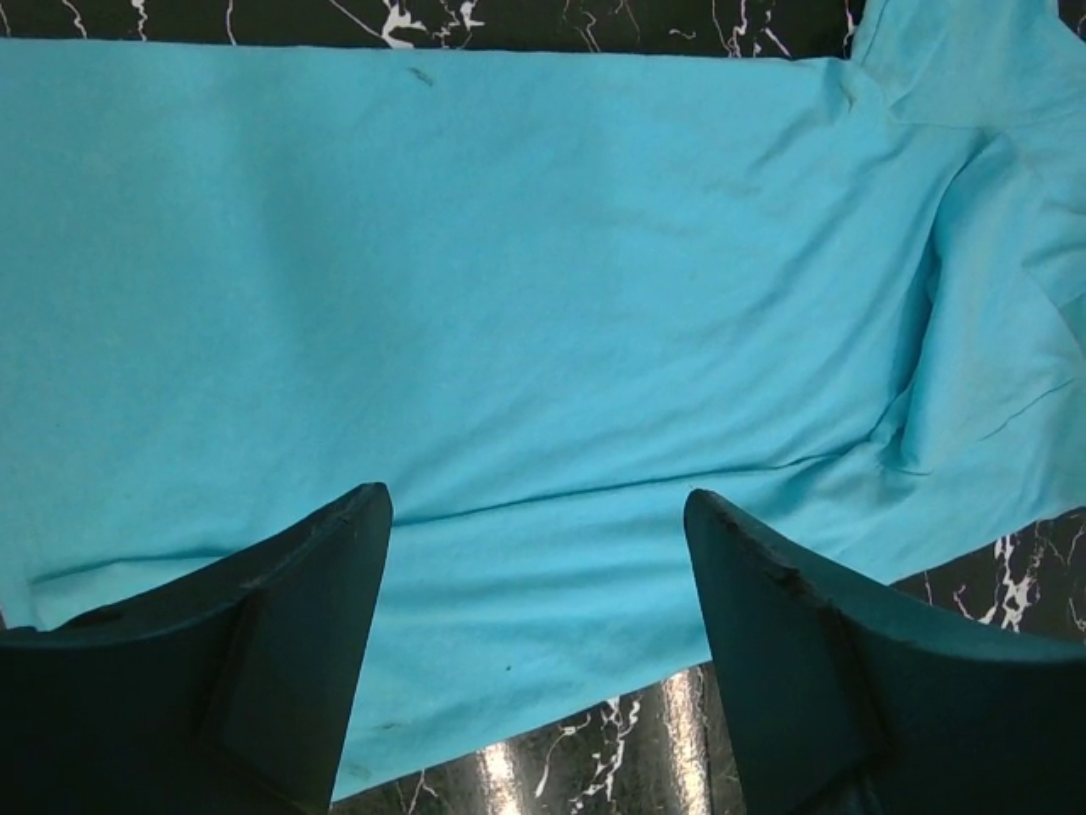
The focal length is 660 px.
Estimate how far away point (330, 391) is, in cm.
26.0
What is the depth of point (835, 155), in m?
0.33
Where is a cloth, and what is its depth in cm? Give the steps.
Position in the image: (540, 292)
Endpoints: (529, 54), (561, 715)
Apparent size = √((561 - 529)² + (715 - 54)²) = 662 px
Actual size ≈ 30.0 cm
Distance = focal length · actual size / apparent size = 660 · 30.0 / 662 = 29.9 cm
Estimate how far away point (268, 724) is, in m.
0.09
